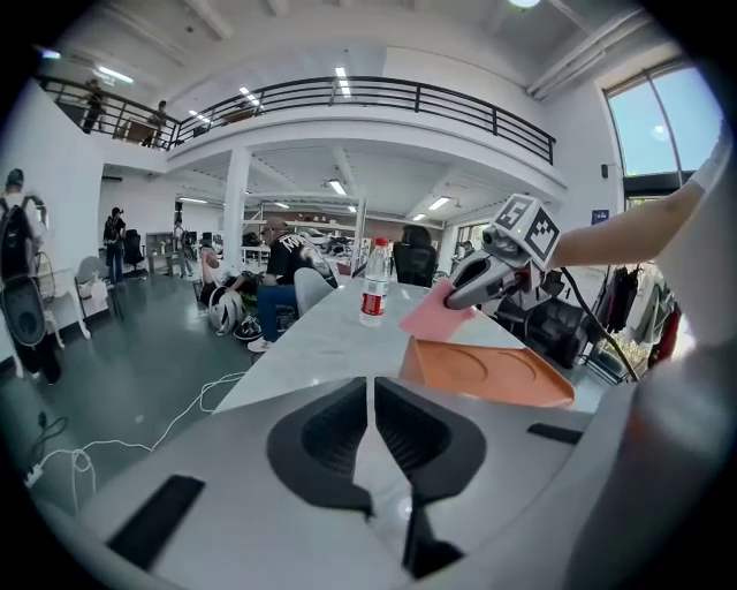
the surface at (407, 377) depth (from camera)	24 cm
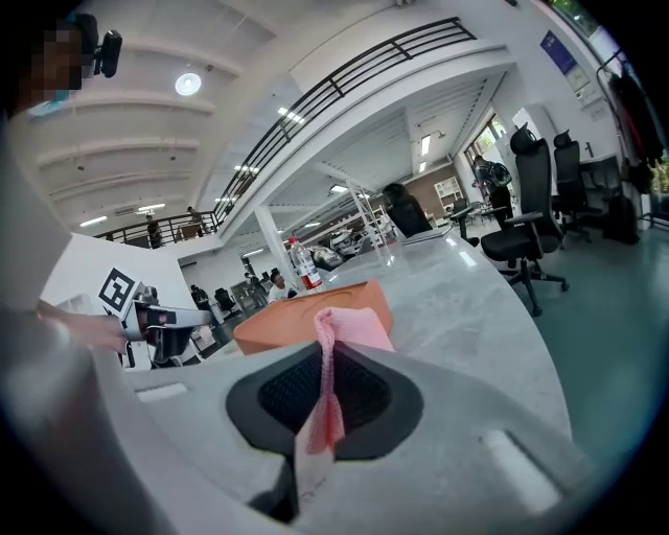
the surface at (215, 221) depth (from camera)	431 cm
